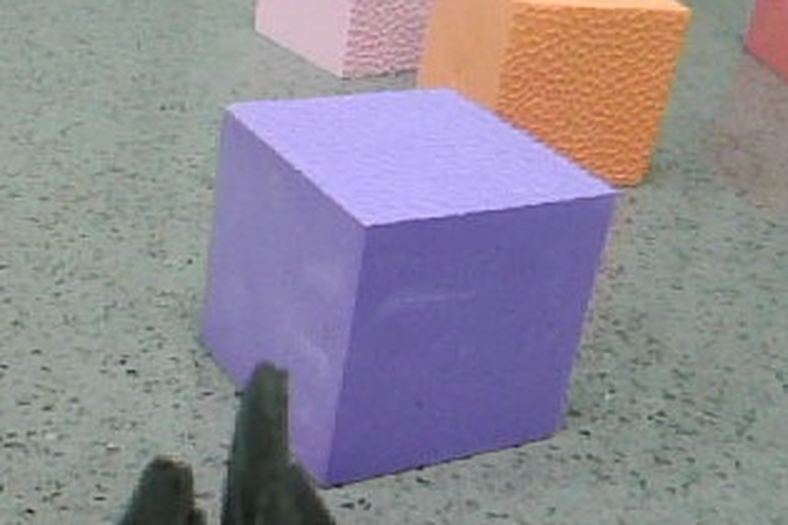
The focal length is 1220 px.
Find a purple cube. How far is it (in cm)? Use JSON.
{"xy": [404, 256], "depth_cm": 22.3}
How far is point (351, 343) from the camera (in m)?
0.228
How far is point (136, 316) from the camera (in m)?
0.296
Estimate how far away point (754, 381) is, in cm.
29.9
